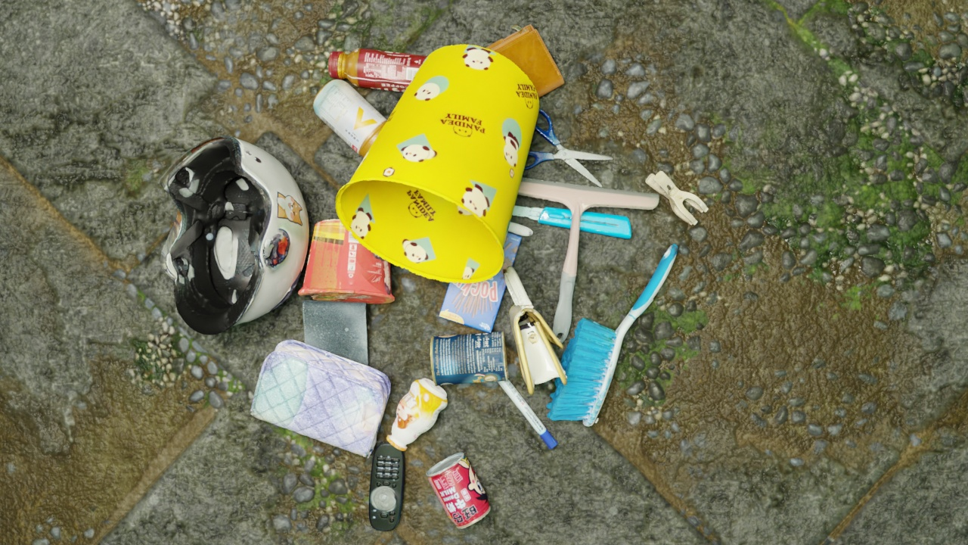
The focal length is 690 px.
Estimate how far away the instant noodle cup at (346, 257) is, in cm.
102.4
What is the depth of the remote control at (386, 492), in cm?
107.2
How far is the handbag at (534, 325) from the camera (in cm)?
99.8
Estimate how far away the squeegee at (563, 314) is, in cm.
104.5
